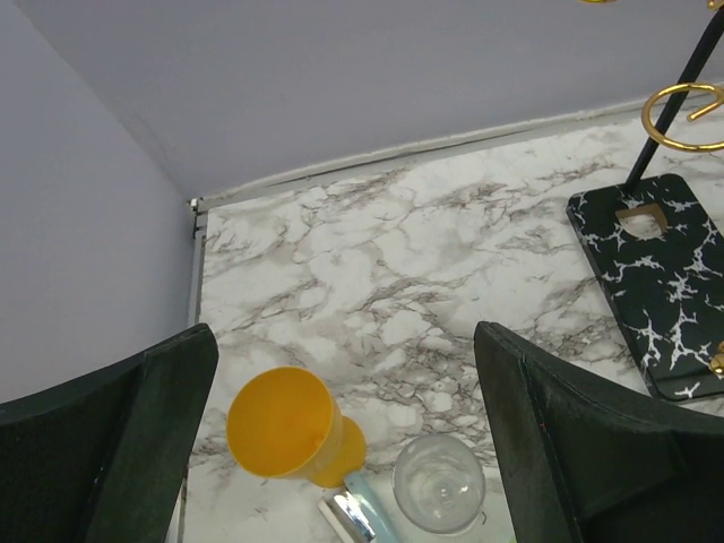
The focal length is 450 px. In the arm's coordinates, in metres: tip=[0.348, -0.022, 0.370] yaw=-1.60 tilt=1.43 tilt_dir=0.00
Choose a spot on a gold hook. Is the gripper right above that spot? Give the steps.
Gold hook: at (692, 147)
Where the gripper would land: (418, 476)
Gap right in the picture ≈ 0.189 m
Gap up in the picture ≈ 0.136 m
Picture right, in the arm's axes = (cos(yaw), sin(yaw)) = (cos(-1.60), sin(-1.60)) = (-0.029, -1.000)
Picture up, in the arm's axes = (-sin(yaw), cos(yaw)) = (1.000, -0.029)
Move = gap right × picture right + gap up × picture up = 0.189 × (-0.029, -1.000) + 0.136 × (1.000, -0.029) = (0.131, -0.193) m
Target = tip + move = (0.348, -0.022) + (0.131, -0.193) = (0.479, -0.215) m
Distance to move = √(0.131² + (-0.193)²) = 0.233 m
Lined up (within 0.02 m)? 0.233 ≥ 0.02, so no
